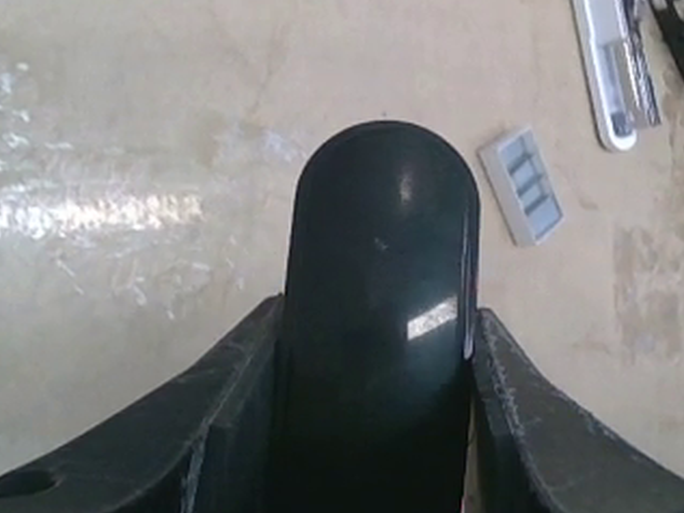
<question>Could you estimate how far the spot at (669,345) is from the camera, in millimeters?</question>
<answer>Maybe 511 mm.</answer>
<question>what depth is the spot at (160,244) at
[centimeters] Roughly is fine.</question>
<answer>30 cm from the camera.</answer>
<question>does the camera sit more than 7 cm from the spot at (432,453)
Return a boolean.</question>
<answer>true</answer>
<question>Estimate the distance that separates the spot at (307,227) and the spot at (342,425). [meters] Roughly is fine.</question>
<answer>Approximately 0.03 m.</answer>
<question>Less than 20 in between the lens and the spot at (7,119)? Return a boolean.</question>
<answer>true</answer>
